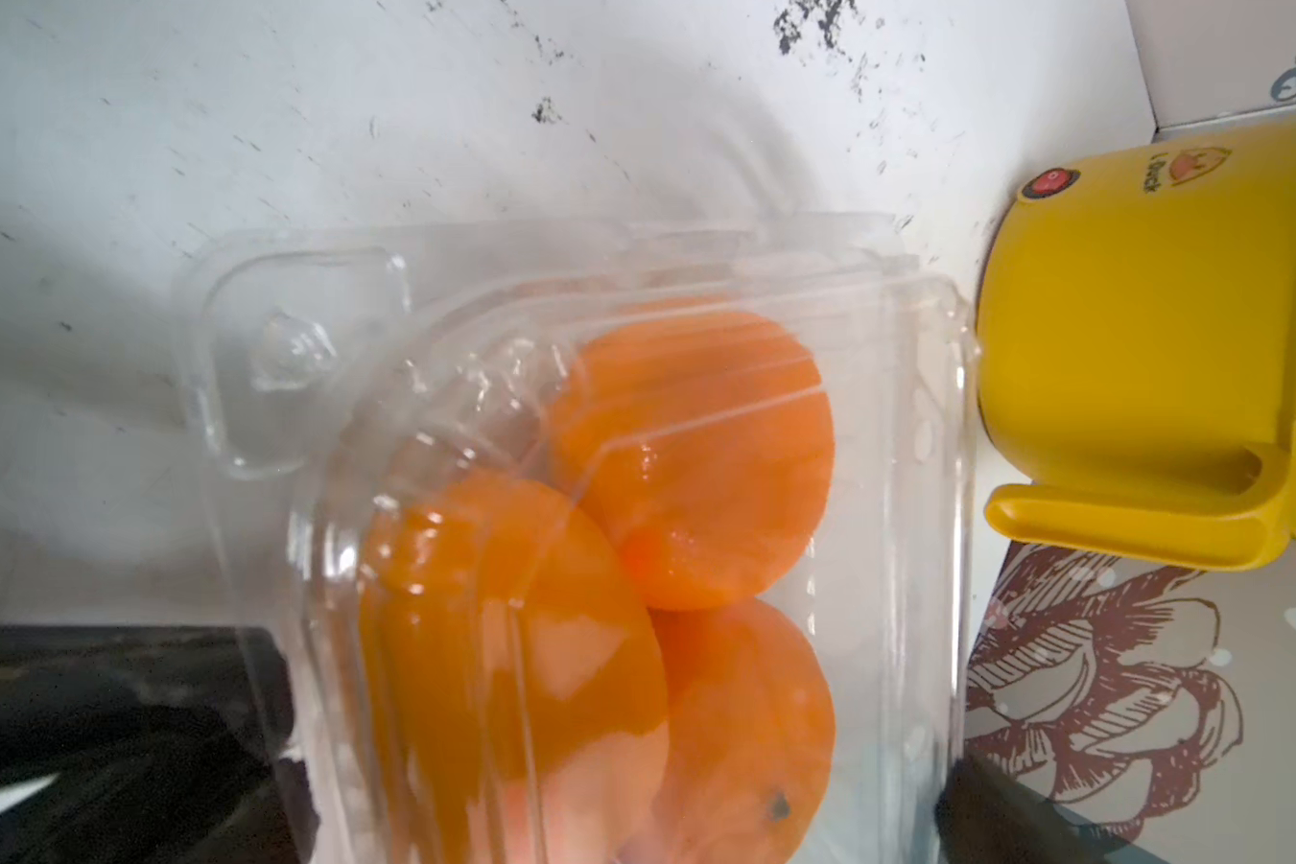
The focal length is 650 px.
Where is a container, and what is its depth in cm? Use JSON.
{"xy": [1216, 317], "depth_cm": 23.3}
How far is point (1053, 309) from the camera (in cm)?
28.0
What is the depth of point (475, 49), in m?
0.15
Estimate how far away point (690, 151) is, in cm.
19.8
